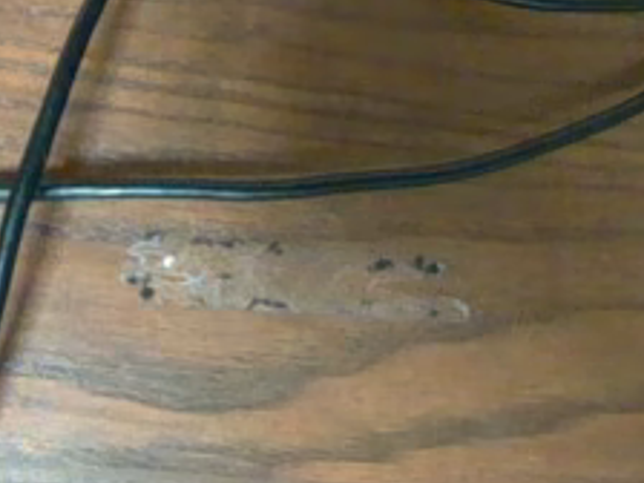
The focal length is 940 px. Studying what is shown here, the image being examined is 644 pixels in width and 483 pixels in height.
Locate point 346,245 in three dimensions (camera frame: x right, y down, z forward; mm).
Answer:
(6, 1, 225)

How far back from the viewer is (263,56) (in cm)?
22.3

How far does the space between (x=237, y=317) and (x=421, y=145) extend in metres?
0.060

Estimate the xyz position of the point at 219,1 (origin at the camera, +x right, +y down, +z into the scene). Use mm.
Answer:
(-24, -57, 222)

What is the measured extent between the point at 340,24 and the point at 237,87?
0.098 ft

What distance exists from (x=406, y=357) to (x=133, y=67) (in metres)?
0.094

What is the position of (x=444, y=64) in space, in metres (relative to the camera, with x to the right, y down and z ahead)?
(0.031, -0.044, 0.229)

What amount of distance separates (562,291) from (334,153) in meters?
0.067

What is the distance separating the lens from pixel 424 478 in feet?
0.746

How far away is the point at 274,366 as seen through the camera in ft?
0.731

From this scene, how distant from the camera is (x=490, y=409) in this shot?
0.754 feet

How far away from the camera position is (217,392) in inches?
8.70

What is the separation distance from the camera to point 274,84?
22.4cm

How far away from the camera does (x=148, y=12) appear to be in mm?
220

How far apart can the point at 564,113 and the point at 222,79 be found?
0.087 metres

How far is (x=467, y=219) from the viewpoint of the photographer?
9.04 inches

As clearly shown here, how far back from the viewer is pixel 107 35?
21.8 centimetres

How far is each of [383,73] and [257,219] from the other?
4.7 cm
